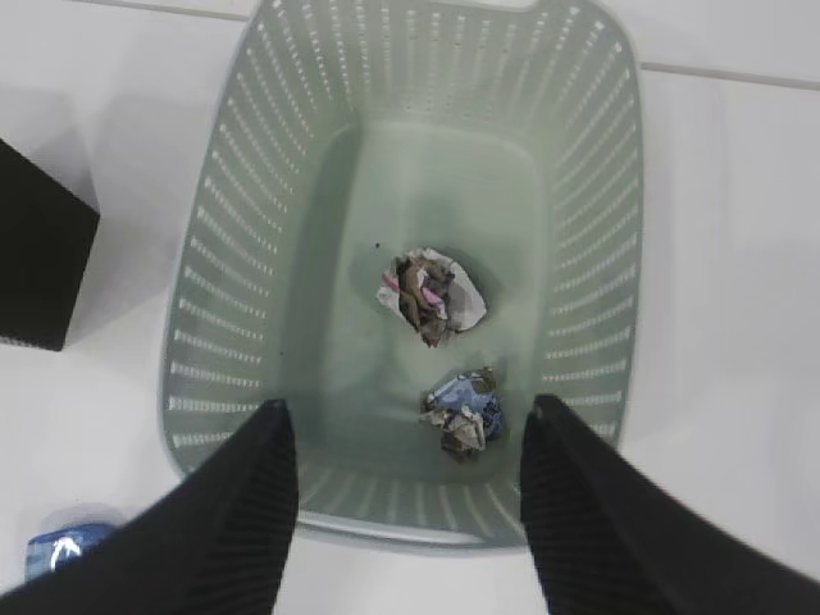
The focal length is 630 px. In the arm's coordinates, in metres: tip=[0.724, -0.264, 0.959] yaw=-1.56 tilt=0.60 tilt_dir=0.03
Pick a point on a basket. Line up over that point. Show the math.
Basket: at (468, 131)
Spot straight below the gripper: (404, 403)
Error right in the image ≈ 0.034 m
Error up in the image ≈ 0.137 m
Image right, in the arm's axes = (cos(yaw), sin(yaw)) = (cos(-1.56), sin(-1.56)) = (0.011, -1.000)
Image up, in the arm's axes = (-sin(yaw), cos(yaw)) = (1.000, 0.011)
Move = error right × image right + error up × image up = 0.034 × (0.011, -1.000) + 0.137 × (1.000, 0.011) = (0.137, -0.032) m
New position = tip + move = (0.724, -0.264) + (0.137, -0.032) = (0.861, -0.296) m
Length of the move = √(0.137² + (-0.032)²) = 0.141 m
Lined up to begin with (within 0.02 m)? 0.141 ≥ 0.02, so no
